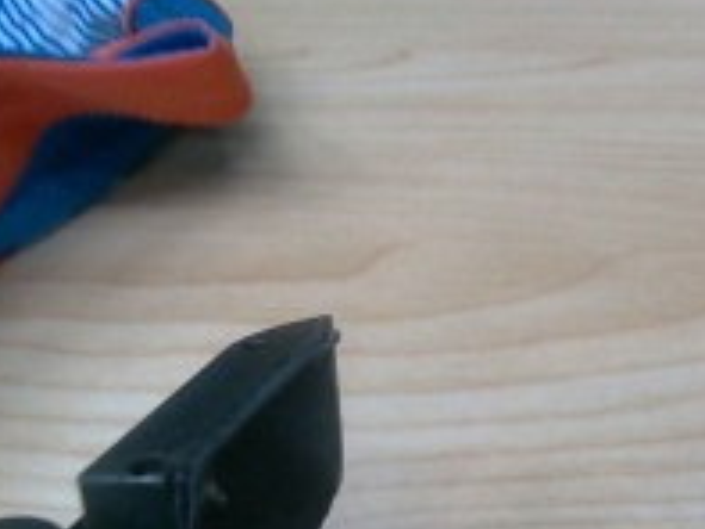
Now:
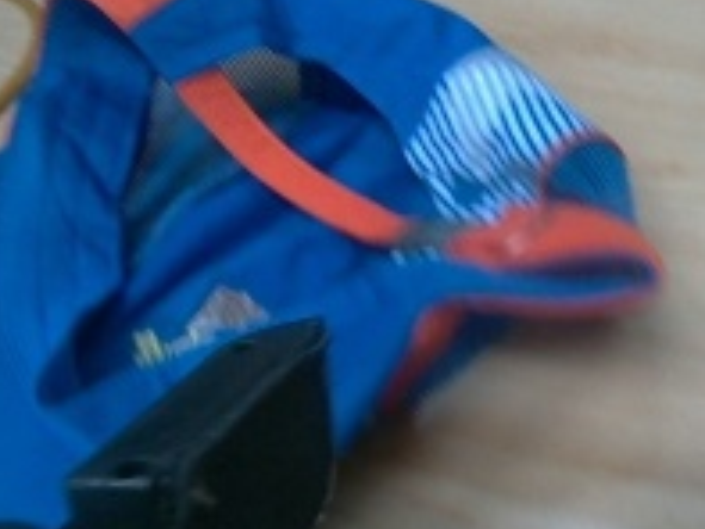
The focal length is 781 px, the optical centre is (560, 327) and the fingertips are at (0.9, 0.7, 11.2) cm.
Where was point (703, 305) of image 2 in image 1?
[327, 144]
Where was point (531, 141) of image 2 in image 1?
out of view
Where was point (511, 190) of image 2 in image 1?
[99, 48]
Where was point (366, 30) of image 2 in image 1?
out of view
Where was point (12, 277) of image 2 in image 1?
out of view
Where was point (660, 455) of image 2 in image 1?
[275, 260]
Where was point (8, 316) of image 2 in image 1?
out of view
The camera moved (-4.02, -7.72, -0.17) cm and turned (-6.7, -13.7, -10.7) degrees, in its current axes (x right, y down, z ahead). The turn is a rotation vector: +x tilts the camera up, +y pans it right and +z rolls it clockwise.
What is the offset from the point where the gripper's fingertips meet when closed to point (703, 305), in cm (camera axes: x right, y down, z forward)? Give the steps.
Same point in image 1: (327, 144)
Lens distortion: small
Without the rotation = (327, 144) rotated by (6.7, 13.7, 10.7) degrees = (561, 30)
Shift in y = 30 - 305 = -275 px
Pixels from centre = 30 - 327 = -297 px
Depth = (focal length * move down - pixels from centre * move ahead) / shift = (781 * (-7.72) - (-297) * (-0.17)) / (-275) = (-6029.32 - 50.49) / (-275) = -6079.81 / (-275) = 22.1 cm
Right of the camera = (x - centre x) * depth / focal length = (703 - 560) * 22.1 / 781 = 4.0 cm
Down from the camera = (y - centre y) * depth / focal length = (305 - 327) * 22.1 / 781 = -0.6 cm
From the fingertips = (right, down, depth) - fingertips = (4.0, -0.6, 22.1) - (0.9, 0.7, 11.2) = (3.1, -1.3, 10.9) cm
Between the fingers? no
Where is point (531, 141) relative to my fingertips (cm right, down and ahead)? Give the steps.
Same point in image 1: out of view, so can't triangulate
Depth by eye ~ 21.1 cm
Right of the camera = (x - centre x) * depth / focal length = (531 - 560) * 21.1 / 781 = -0.8 cm
Down from the camera = (y - centre y) * depth / focal length = (141 - 327) * 21.1 / 781 = -5.0 cm
From the fingertips = (right, down, depth) - fingertips = (-0.8, -5.0, 21.1) - (0.9, 0.7, 11.2) = (-1.7, -5.7, 9.9) cm
Between the fingers? no
